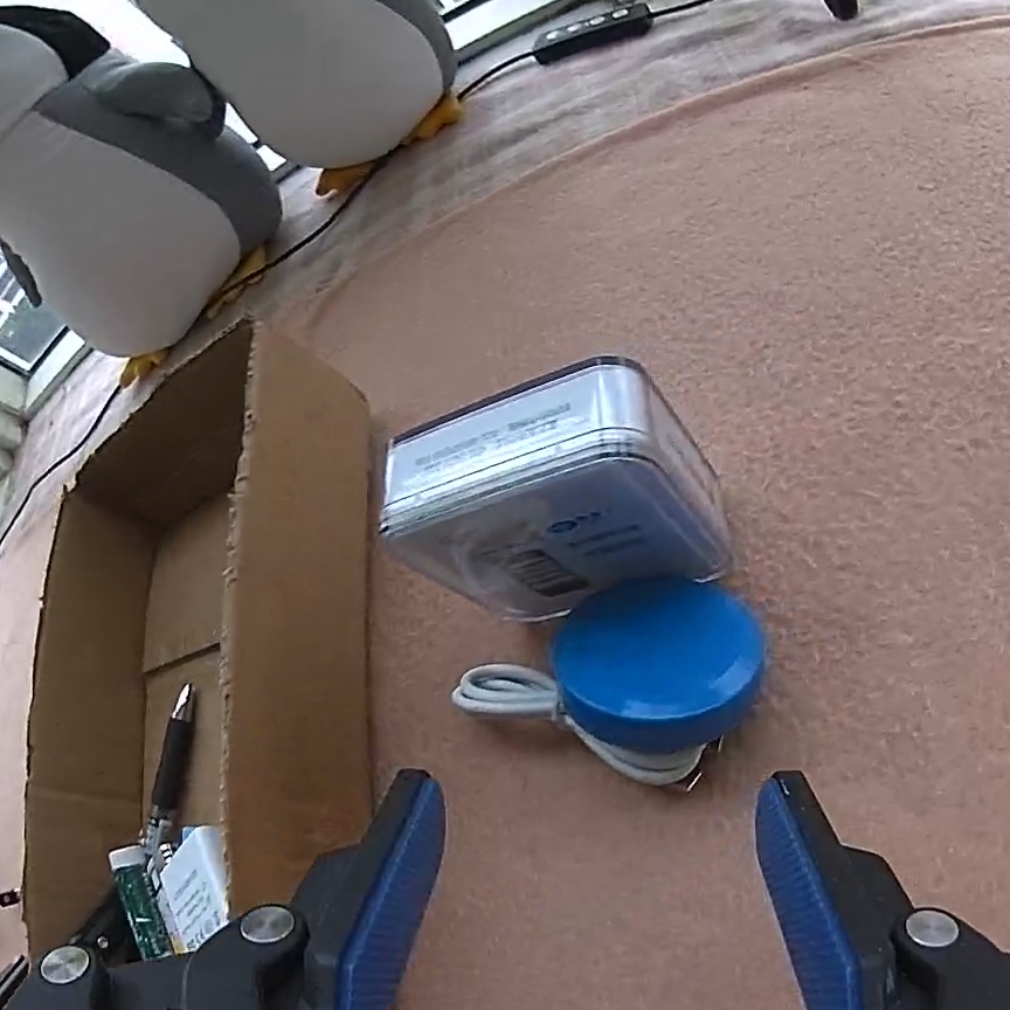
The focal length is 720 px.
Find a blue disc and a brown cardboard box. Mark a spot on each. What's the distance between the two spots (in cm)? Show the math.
Blue disc: pixel (655, 662), depth: about 16.5 cm
Brown cardboard box: pixel (214, 534), depth: about 29.8 cm
Difference across the image: about 19.4 cm
Depth difference = 29.8 - 16.5 = 13.3 cm
Total distance = sqrt(difference across the image^2 + depth difference^2) = sqrt(19.4^2 + 13.3^2) = 23.5 cm
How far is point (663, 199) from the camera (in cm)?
24.5
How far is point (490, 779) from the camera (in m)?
0.205
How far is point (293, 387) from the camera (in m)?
0.224
